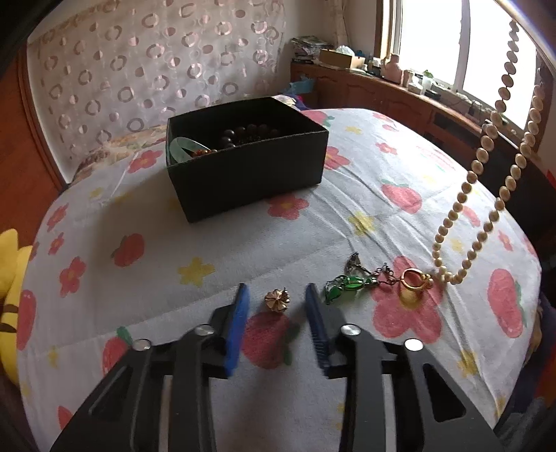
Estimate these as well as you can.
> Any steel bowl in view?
no
> Which has the larger depth value, the point at (186, 86) or the point at (166, 68)?
point at (186, 86)
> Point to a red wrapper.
not in view
> Can you see the gold earring?
yes
> Which is farther away in this picture, the black box or the point at (197, 86)?
point at (197, 86)
